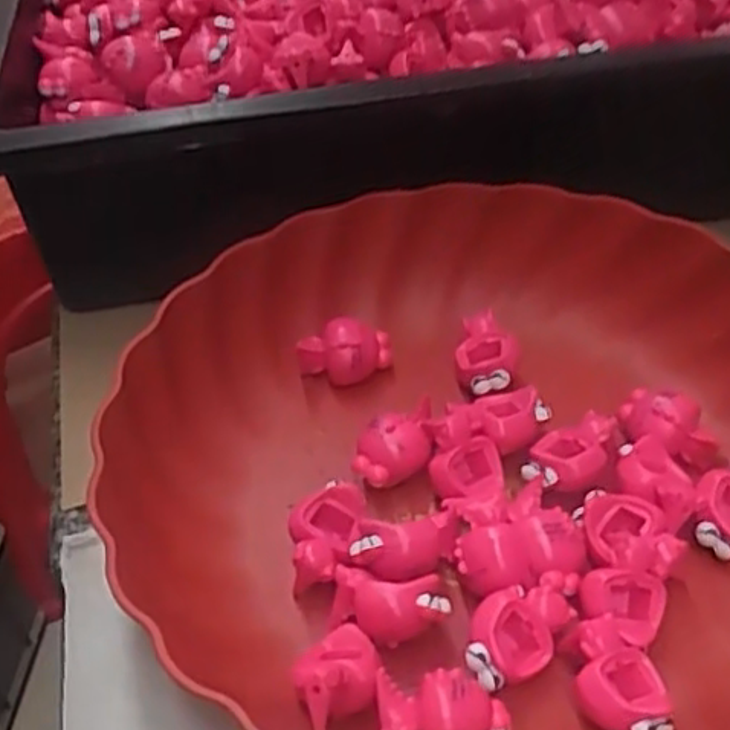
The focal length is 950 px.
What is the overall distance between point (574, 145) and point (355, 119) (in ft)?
0.294

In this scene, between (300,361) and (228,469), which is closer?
(228,469)

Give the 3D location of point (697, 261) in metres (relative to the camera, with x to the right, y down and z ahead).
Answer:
(0.127, -0.039, 0.362)

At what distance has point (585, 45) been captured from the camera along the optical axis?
0.415 meters

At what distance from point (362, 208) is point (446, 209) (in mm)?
35

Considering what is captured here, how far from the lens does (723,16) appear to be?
0.446m

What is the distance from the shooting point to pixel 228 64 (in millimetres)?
402

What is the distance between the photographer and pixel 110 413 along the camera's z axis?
0.307 m

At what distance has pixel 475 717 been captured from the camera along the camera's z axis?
25.4cm

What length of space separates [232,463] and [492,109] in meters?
0.170

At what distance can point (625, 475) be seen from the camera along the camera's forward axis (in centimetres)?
31.5

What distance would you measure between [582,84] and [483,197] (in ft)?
0.187

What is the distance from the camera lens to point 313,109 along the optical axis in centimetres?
36.8

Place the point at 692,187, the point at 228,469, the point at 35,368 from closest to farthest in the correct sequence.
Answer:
the point at 228,469, the point at 692,187, the point at 35,368

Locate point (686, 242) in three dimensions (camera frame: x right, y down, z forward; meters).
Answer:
(0.123, -0.047, 0.364)

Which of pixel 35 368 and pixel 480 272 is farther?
pixel 35 368

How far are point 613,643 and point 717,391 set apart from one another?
0.123m

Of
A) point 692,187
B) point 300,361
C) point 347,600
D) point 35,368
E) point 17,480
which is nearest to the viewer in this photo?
point 347,600

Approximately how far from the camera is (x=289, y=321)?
1.221ft

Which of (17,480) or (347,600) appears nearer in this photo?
(347,600)

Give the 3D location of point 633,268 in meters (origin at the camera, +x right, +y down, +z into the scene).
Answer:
(0.107, -0.039, 0.380)

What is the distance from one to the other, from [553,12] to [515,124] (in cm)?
7.5

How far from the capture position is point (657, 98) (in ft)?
1.242
